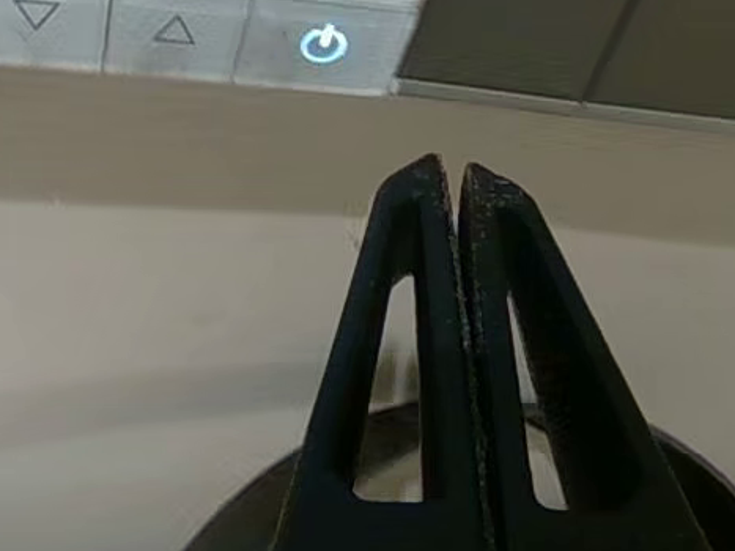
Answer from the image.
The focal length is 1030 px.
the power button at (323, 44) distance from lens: 126 mm
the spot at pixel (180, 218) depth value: 174 mm
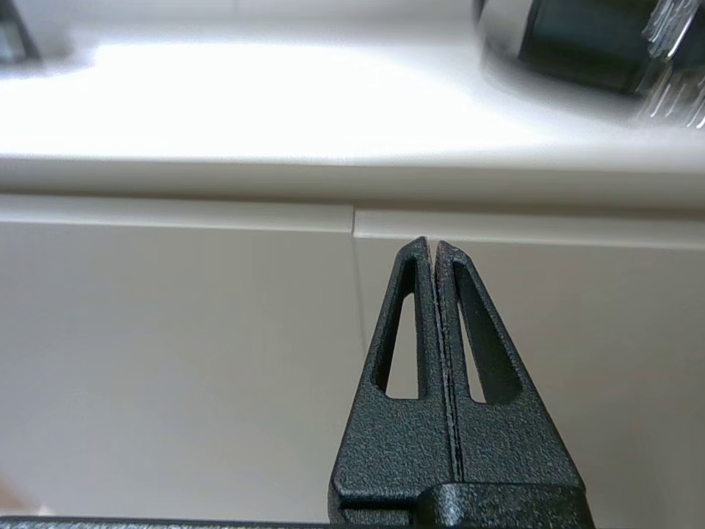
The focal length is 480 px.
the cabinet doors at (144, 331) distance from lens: 421 mm
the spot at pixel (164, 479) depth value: 583 mm
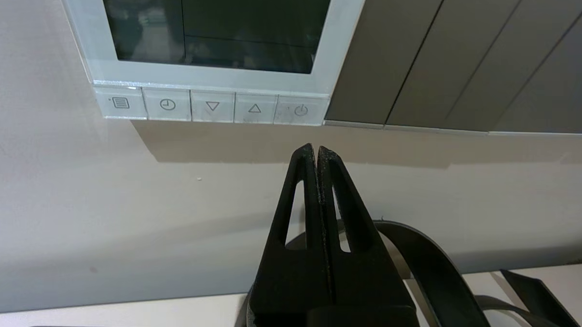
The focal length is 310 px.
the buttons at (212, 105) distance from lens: 117 mm
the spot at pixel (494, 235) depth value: 296 mm
